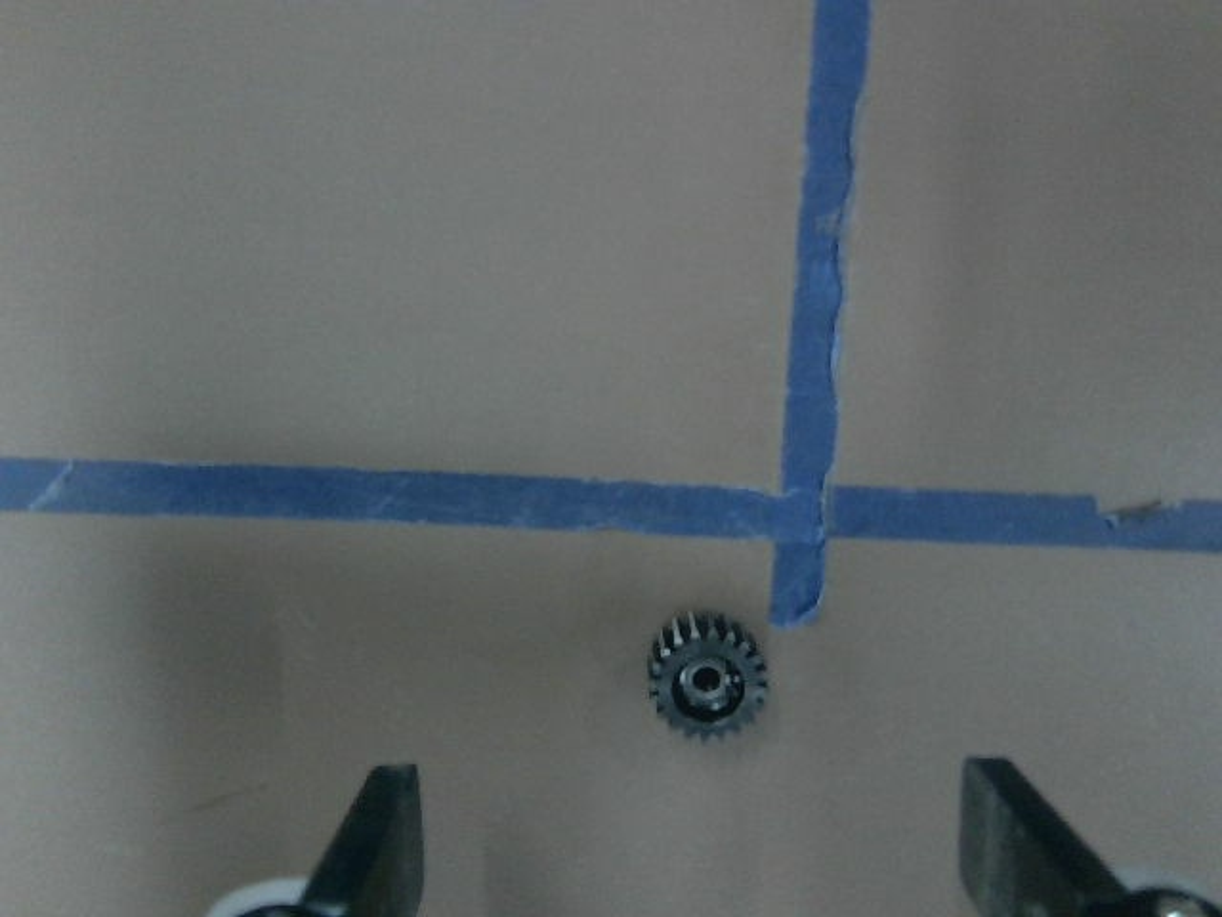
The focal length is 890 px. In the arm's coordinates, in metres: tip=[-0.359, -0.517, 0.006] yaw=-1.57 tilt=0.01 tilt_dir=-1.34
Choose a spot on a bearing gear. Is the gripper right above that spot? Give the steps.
Bearing gear: at (707, 677)
Spot straight below the gripper: (679, 748)
Gap right in the picture ≈ 0.006 m
Gap up in the picture ≈ 0.016 m
Picture right, in the arm's axes = (cos(yaw), sin(yaw)) = (cos(-1.57), sin(-1.57)) = (0.001, -1.000)
Picture up, in the arm's axes = (-sin(yaw), cos(yaw)) = (1.000, 0.001)
Move = gap right × picture right + gap up × picture up = 0.006 × (0.001, -1.000) + 0.016 × (1.000, 0.001) = (0.016, -0.006) m
Goal = tip + move = (-0.359, -0.517) + (0.016, -0.006) = (-0.343, -0.523) m
Distance to move = √(0.016² + (-0.006)²) = 0.017 m
Lined up (within 0.02 m)? 0.017 < 0.02, so yes
